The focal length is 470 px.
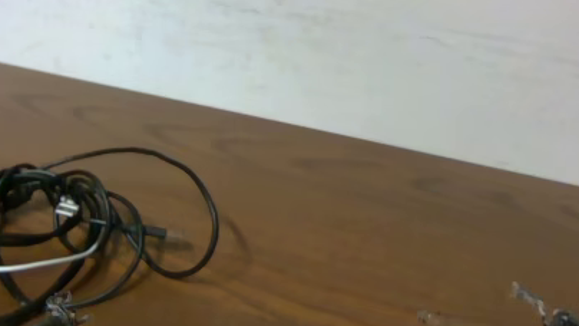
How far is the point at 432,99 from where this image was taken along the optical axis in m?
0.575

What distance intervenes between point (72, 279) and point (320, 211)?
0.224 metres

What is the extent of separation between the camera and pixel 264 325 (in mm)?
317

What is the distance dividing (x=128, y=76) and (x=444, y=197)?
473 mm

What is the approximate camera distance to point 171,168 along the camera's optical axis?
499mm

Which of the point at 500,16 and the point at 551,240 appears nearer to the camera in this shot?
the point at 551,240

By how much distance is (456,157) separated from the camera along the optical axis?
23.40 inches

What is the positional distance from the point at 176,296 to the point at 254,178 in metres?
0.186

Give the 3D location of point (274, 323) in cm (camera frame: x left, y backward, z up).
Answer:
(1.0, -31.9, -11.3)

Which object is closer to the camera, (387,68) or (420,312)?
(420,312)

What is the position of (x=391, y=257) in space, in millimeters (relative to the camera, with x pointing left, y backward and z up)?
(-89, -398, -82)

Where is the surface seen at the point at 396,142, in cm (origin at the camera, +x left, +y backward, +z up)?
(-14.0, -61.1, 2.6)

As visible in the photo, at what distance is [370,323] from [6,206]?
31.1 centimetres

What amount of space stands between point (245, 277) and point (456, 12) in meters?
0.380

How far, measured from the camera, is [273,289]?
350mm

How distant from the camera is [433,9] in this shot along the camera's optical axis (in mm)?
534

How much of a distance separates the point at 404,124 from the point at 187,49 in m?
0.307

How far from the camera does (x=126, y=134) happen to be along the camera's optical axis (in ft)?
1.846

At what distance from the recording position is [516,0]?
1.662 ft

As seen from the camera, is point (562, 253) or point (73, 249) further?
point (562, 253)

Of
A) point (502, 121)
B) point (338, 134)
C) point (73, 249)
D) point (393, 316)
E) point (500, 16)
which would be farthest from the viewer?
point (338, 134)

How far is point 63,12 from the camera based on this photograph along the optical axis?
0.674 metres

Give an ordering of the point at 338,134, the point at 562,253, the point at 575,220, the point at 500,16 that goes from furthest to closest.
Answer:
the point at 338,134, the point at 500,16, the point at 575,220, the point at 562,253
